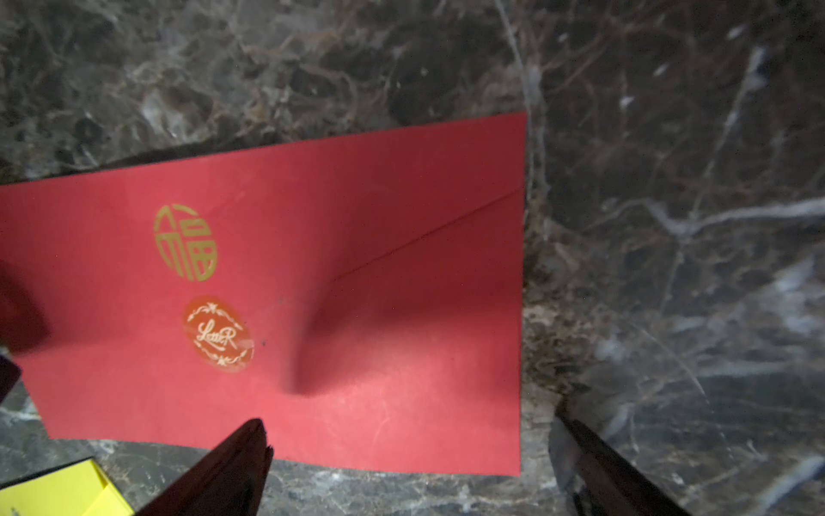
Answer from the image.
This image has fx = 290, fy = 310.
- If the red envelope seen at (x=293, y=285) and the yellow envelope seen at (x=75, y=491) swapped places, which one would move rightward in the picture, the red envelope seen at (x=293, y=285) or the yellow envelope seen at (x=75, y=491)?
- the yellow envelope
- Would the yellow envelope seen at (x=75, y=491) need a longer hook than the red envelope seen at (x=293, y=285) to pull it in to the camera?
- yes
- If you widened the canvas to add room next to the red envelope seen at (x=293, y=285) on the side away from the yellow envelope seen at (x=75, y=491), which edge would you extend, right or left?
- right
